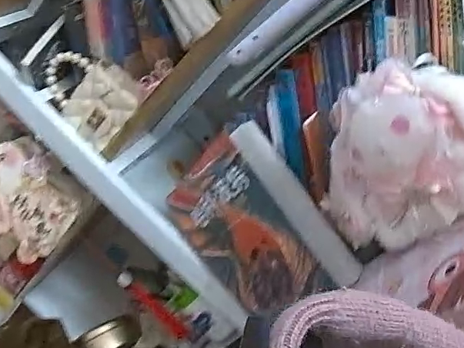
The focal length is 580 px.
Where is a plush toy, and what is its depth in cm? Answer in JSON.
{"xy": [412, 156], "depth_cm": 53.6}
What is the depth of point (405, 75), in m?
0.542
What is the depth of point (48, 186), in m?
0.797
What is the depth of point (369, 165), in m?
0.569
